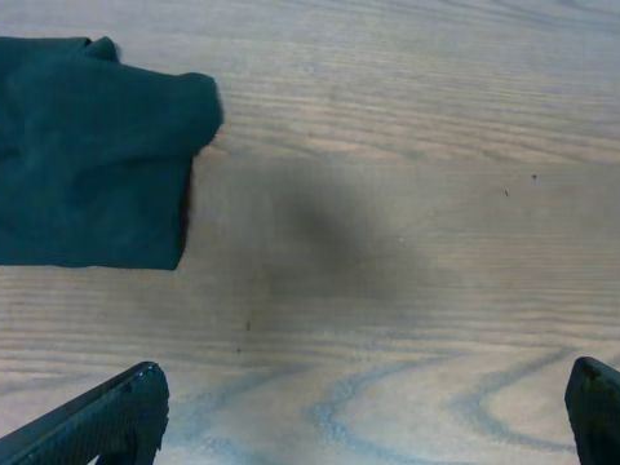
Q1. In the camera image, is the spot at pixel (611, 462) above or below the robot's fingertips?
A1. In the camera image, the spot at pixel (611, 462) is below the robot's fingertips.

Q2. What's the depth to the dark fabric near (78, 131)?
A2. It's 304 mm away.

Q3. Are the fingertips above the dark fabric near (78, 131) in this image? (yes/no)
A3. No.

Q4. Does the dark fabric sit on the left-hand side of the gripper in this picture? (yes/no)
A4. Yes.

